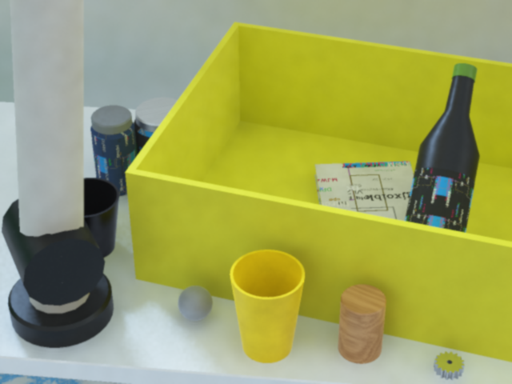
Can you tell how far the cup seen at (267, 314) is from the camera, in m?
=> Approx. 1.16m
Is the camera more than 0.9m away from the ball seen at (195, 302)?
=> Yes
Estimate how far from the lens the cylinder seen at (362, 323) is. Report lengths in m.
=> Approx. 1.18m
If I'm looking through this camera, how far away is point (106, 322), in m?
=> Approx. 1.27m
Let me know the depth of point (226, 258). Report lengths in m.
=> Approx. 1.27m
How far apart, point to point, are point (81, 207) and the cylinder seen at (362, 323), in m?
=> Approx. 0.35m
